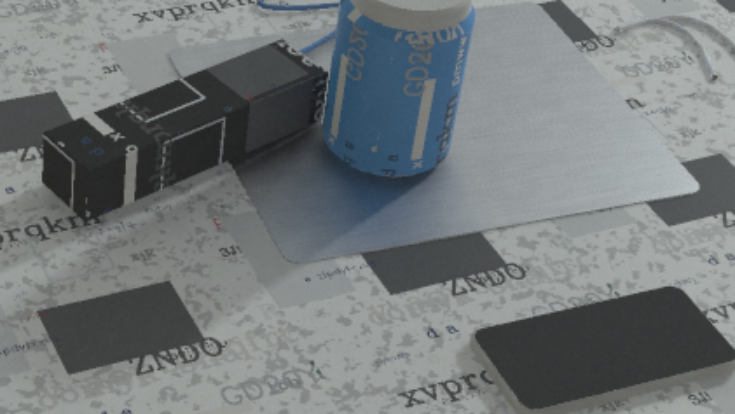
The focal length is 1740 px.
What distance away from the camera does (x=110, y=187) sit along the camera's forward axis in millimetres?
1025

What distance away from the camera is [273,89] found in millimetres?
1090

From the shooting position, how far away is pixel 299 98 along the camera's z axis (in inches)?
43.62

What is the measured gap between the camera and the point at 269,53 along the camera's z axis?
3.680 feet

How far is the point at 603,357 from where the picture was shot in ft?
3.23

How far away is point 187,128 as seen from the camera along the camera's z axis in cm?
104.7

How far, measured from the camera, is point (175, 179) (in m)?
1.06

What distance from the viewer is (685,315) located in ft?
3.36

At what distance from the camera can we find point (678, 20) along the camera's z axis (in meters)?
1.29
